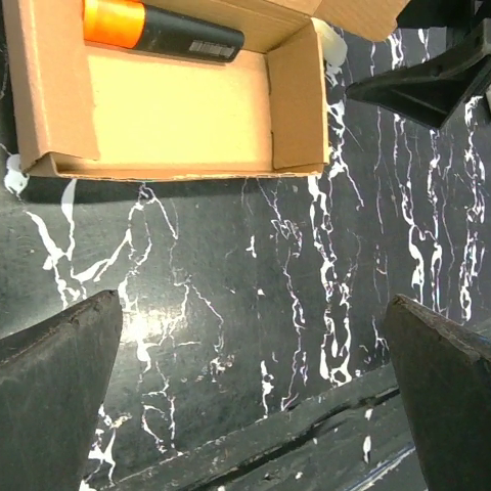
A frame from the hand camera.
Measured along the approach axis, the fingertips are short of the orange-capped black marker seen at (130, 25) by 16.5 cm.
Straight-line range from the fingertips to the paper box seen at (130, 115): 16.9 cm.
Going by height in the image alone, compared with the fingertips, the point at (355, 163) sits higher.
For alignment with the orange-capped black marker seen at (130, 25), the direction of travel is left.
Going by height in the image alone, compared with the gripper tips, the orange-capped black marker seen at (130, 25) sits higher.
